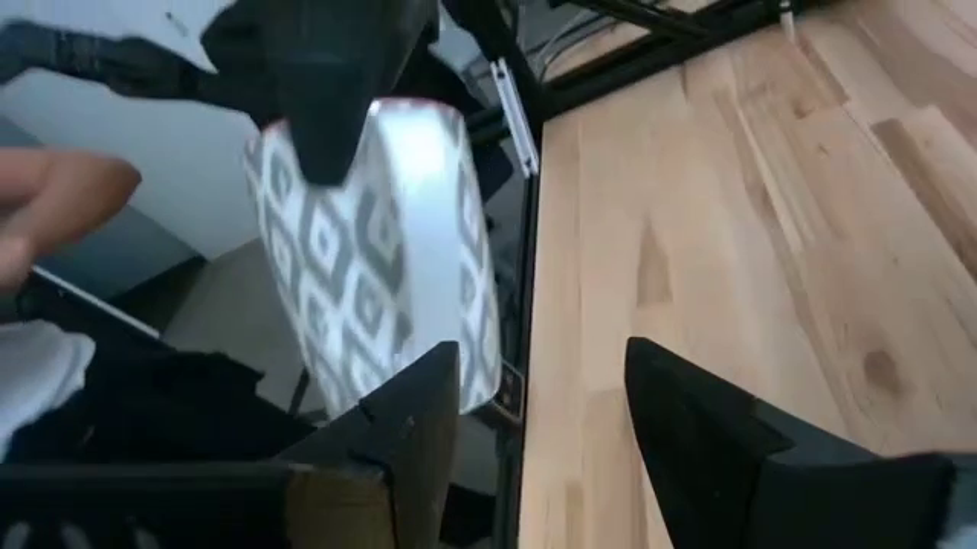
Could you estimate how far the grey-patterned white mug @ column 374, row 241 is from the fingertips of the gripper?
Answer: 2.6 inches
